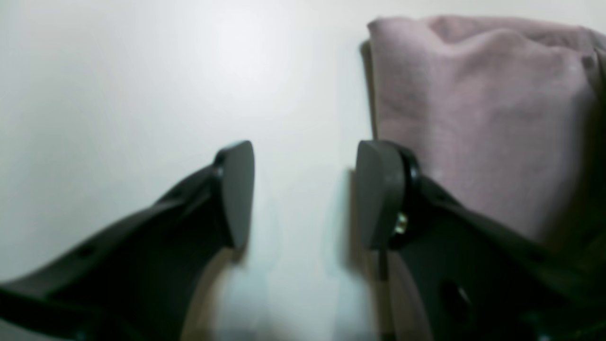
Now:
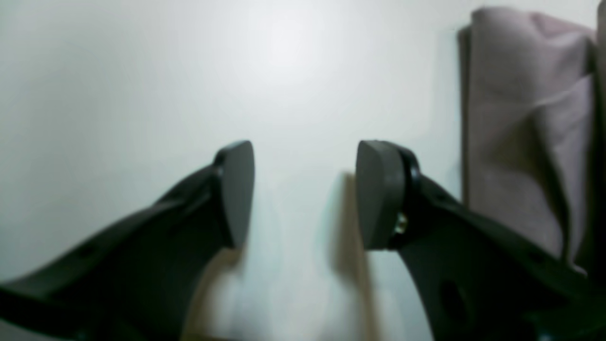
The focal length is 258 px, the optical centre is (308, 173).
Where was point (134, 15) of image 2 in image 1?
out of view
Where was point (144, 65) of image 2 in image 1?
out of view
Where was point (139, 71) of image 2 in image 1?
out of view
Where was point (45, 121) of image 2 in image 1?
out of view
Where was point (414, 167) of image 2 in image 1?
on the gripper
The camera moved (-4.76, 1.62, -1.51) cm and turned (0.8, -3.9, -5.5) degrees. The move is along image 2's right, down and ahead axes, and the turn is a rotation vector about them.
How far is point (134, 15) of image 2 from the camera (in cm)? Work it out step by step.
In image 1: out of view, so can't triangulate
Depth by eye: about 12.4 cm
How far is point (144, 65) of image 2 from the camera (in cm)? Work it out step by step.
In image 1: out of view, so can't triangulate
Depth by eye: about 12.4 cm
